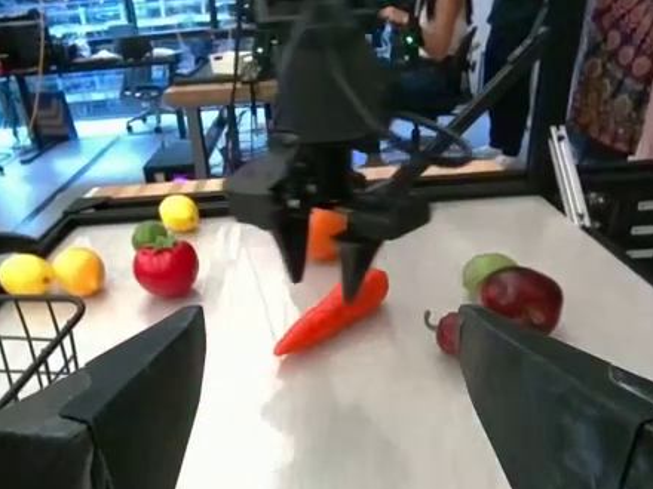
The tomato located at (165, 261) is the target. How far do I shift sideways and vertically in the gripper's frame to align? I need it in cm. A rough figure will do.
left: 14 centimetres and down: 14 centimetres
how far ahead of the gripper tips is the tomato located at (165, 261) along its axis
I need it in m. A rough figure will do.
0.38 metres
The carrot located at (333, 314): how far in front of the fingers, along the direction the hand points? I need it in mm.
304 millimetres
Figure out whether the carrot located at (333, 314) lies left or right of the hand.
right
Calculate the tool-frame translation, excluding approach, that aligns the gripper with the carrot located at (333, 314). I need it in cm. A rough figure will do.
right: 3 centimetres and down: 16 centimetres
